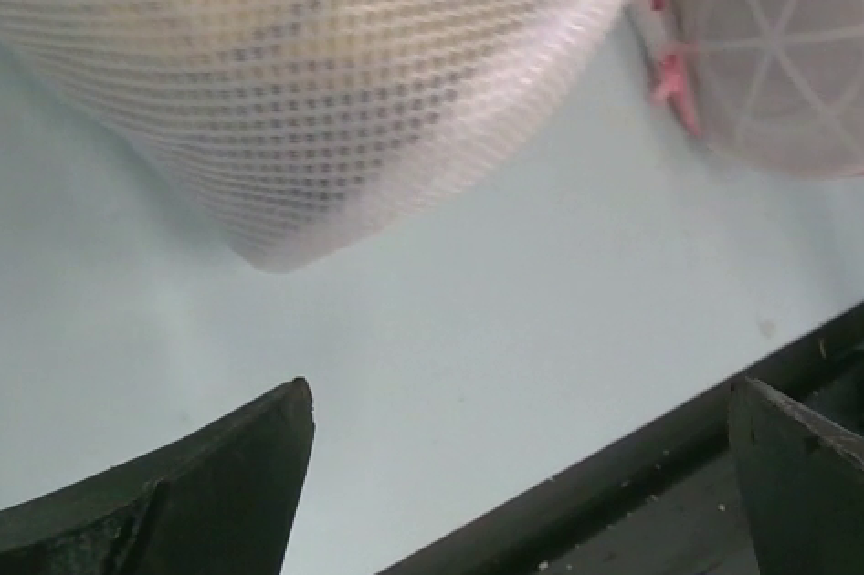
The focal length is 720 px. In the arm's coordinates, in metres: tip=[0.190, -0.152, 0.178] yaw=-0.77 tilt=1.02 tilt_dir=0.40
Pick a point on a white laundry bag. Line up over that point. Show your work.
White laundry bag: pixel (326, 46)
Where the gripper would land: (299, 367)
Error right in the picture ≈ -0.032 m, after correcting for the viewing angle (in raw pixels, the point is right of the landing spot)
Error up in the picture ≈ 0.078 m
Picture right, in the arm's axes = (cos(yaw), sin(yaw)) = (cos(-0.77), sin(-0.77)) = (0.718, -0.696)
Picture up, in the arm's axes = (-sin(yaw), cos(yaw)) = (0.696, 0.718)
Move = error right × picture right + error up × picture up = -0.032 × (0.718, -0.696) + 0.078 × (0.696, 0.718) = (0.031, 0.078) m
New position = tip + move = (0.190, -0.152) + (0.031, 0.078) = (0.221, -0.074) m
Length of the move = √(0.031² + 0.078²) = 0.084 m
Lined up before the move (within 0.02 m)? 0.084 ≥ 0.02, so no
